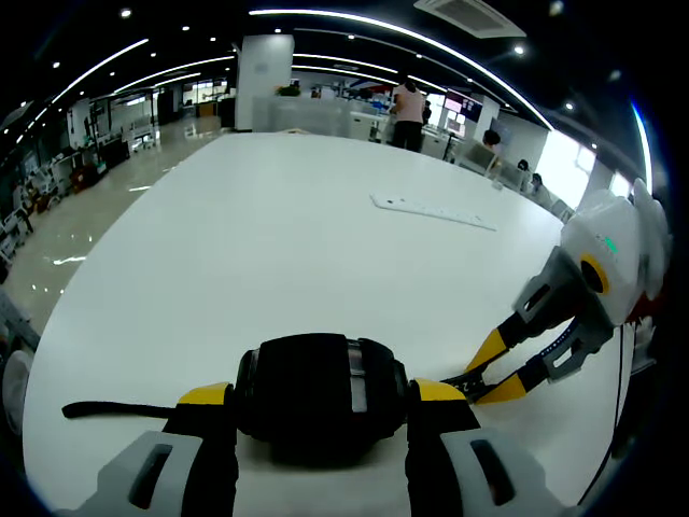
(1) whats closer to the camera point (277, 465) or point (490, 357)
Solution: Of the two, point (277, 465) and point (490, 357), the one nearest the camera is point (277, 465).
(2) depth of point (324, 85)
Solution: Point (324, 85) appears at a camera distance of 426.6 cm.
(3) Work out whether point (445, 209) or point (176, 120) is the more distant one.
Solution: Out of point (445, 209) and point (176, 120), the one further from the camera is point (176, 120).
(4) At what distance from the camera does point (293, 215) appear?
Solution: The estimated depth of point (293, 215) from the camera is 30.6 cm.
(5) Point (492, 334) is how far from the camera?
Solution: From the viewpoint of this photo, point (492, 334) is 14.9 cm away.
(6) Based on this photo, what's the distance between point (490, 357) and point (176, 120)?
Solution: Going straight from point (490, 357) to point (176, 120) covers 702.7 cm.
